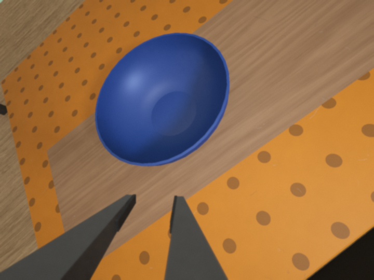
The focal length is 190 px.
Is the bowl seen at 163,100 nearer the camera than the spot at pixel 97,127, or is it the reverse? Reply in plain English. The spot at pixel 97,127 is the nearer one.
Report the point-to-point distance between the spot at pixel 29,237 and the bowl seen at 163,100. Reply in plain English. Around 167.7 cm.
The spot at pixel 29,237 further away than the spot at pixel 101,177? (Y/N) Y
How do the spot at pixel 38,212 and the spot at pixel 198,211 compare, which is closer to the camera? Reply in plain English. The nearer one is the spot at pixel 198,211.
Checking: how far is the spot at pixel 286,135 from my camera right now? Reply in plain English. Maybe 23.1 cm.
